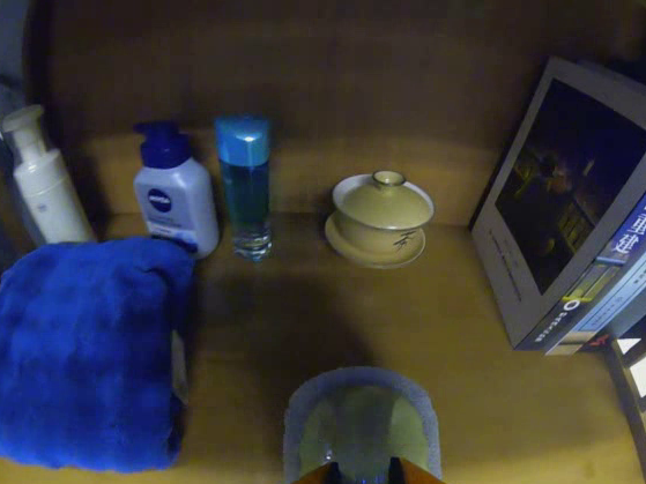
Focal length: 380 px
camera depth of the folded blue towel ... 0.180 meters
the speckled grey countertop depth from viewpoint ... not in this picture
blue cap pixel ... x=163, y=147
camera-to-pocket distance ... can't see any pocket
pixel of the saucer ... x=372, y=260
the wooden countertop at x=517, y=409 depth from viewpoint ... 0.226 meters
